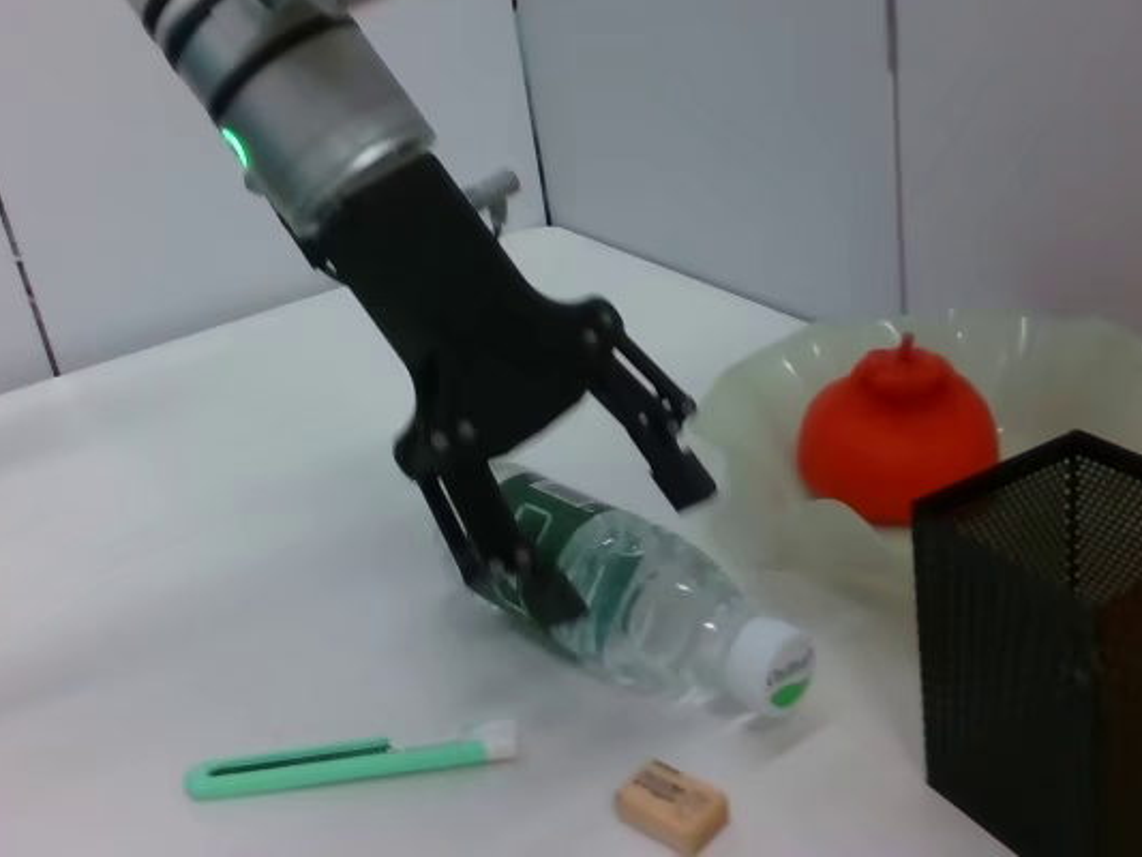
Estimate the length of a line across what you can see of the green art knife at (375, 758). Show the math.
True size ≈ 12.6 cm
Opposite edges: (184, 786), (515, 739)
Size in pixels = √((515 − 184)² + (786 − 739)²) = 334 px
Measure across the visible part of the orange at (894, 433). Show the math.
True size ≈ 8.5 cm
Opposite edges: (812, 494), (968, 381)
Size in pixels = √((968 − 812)² + (494 − 381)²) = 193 px
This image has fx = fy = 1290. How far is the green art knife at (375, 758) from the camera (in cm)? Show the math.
Depth = focal length × true size ÷ size in pixels = 1290 × 12.6 ÷ 334 = 48.7 cm
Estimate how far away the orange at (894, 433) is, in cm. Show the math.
Depth = focal length × true size ÷ size in pixels = 1290 × 8.5 ÷ 193 = 56.8 cm
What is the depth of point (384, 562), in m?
0.624
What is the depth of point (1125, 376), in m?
0.588
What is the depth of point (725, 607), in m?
0.477
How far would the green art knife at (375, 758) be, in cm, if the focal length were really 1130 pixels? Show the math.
Depth = focal length × true size ÷ size in pixels = 1130 × 12.6 ÷ 334 = 42.6 cm
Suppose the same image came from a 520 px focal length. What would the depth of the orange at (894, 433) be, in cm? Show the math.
Depth = focal length × true size ÷ size in pixels = 520 × 8.5 ÷ 193 = 22.9 cm
